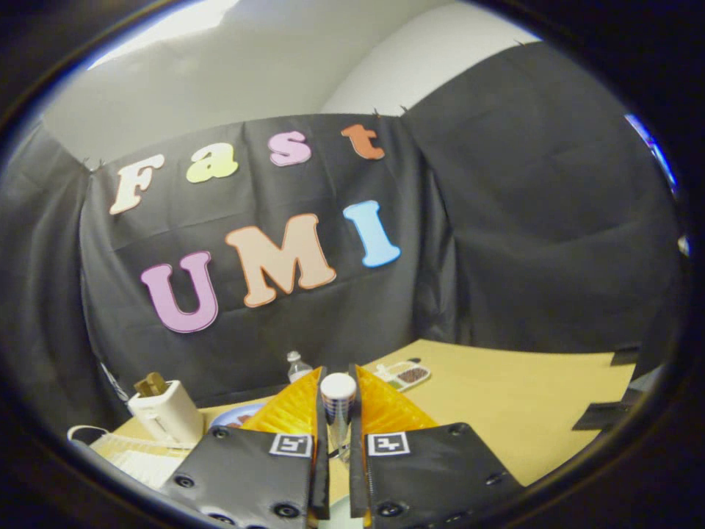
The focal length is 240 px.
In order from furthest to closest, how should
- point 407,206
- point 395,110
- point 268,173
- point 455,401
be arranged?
point 395,110 > point 407,206 > point 268,173 > point 455,401

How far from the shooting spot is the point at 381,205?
1063 mm

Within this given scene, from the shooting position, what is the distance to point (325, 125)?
108.3cm

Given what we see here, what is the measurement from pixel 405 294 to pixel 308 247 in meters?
0.455

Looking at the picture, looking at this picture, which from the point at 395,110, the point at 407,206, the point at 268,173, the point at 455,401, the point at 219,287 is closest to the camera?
the point at 455,401

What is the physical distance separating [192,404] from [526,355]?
89.8cm

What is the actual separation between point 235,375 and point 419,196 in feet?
3.980

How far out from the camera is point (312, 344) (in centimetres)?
85.3

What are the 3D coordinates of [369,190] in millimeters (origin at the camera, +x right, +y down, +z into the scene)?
(83, -394, 1070)

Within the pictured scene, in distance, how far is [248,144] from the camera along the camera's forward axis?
89.3cm

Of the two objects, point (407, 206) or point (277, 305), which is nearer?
point (277, 305)

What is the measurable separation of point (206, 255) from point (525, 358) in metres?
1.042

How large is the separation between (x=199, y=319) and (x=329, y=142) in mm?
1071

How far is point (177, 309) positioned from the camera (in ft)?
2.242

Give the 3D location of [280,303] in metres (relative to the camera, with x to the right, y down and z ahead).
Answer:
(-0.262, 0.160, 0.837)

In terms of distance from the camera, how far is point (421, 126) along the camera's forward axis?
1159 mm

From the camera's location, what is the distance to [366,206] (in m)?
1.036

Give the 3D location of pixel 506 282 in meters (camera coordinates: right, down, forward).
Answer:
(0.668, 0.081, 0.887)

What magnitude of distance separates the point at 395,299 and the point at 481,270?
1.445 ft

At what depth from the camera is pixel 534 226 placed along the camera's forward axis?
74.8 cm

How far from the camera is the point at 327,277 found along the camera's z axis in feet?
2.993

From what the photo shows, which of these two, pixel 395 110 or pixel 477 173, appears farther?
pixel 395 110

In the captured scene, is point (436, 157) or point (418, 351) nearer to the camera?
point (418, 351)
